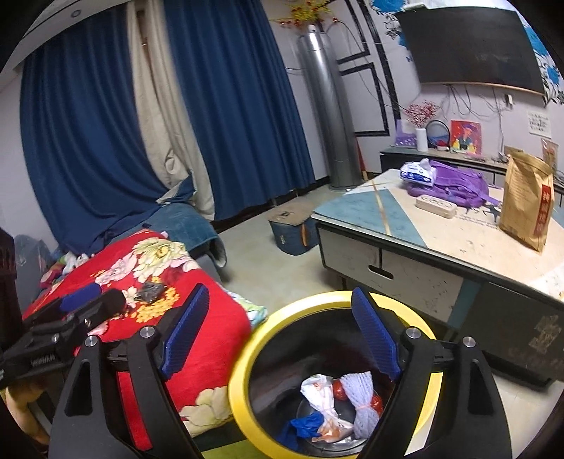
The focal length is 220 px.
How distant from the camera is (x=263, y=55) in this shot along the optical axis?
162.2cm

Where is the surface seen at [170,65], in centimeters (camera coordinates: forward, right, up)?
(124.7, -93.1, 140.9)

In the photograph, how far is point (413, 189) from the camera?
73.4 cm

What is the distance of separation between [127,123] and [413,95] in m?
2.461

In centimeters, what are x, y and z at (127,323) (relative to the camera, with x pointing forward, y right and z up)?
(26.0, -24.6, -14.8)

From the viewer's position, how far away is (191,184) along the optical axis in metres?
1.568

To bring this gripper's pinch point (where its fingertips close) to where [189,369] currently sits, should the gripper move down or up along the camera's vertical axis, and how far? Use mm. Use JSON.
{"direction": "down", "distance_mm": 121}

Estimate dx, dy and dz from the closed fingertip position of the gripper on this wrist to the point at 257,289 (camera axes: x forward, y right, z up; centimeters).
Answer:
(104.7, -12.8, -28.5)

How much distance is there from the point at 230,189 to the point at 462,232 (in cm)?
182.0

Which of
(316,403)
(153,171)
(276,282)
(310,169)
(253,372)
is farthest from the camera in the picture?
(310,169)

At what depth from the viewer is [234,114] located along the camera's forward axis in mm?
1715

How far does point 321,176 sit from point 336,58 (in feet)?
4.663

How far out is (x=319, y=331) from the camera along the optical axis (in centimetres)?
34.1

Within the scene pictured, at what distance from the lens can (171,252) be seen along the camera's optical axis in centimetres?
43.4

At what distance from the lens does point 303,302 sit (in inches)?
13.06

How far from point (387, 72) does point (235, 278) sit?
2235 mm

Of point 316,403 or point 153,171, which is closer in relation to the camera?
point 316,403

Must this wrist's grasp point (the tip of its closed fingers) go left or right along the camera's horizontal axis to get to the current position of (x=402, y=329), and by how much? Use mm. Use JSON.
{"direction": "right", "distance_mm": 52}

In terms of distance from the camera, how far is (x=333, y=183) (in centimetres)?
230.1

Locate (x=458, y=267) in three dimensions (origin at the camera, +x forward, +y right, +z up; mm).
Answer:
(398, 442, -88)

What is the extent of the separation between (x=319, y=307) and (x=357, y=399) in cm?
21.8

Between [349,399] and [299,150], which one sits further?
[299,150]

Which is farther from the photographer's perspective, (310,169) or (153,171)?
(310,169)

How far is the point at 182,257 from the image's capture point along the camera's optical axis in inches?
15.51

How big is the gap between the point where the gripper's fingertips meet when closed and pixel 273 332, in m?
0.210

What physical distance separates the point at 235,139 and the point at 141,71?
3.657 ft

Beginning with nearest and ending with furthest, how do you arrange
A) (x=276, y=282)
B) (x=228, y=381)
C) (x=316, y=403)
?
(x=228, y=381)
(x=316, y=403)
(x=276, y=282)
